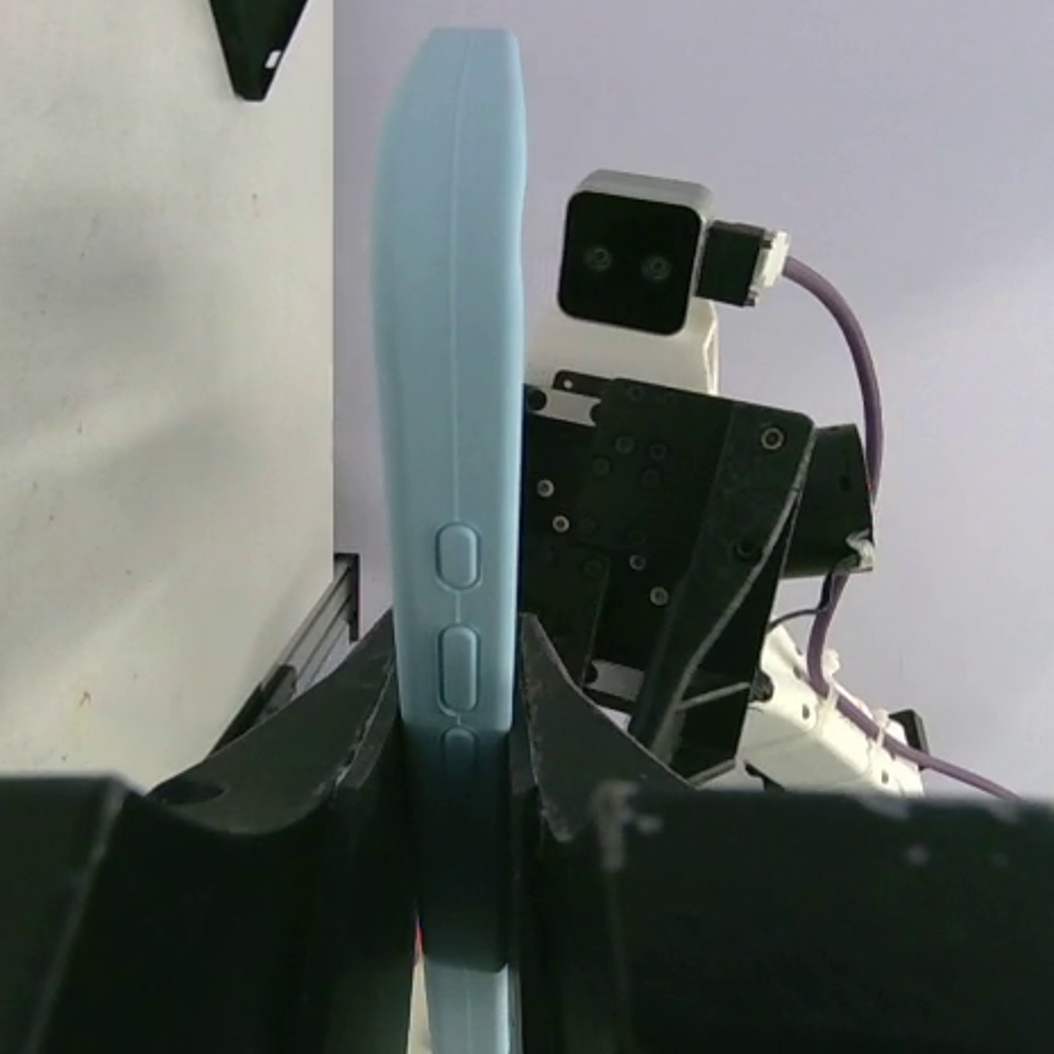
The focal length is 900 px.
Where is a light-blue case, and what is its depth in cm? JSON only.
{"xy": [452, 153], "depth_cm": 7.3}
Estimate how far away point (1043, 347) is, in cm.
76.2
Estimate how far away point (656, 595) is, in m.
0.251
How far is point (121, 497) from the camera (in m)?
0.401
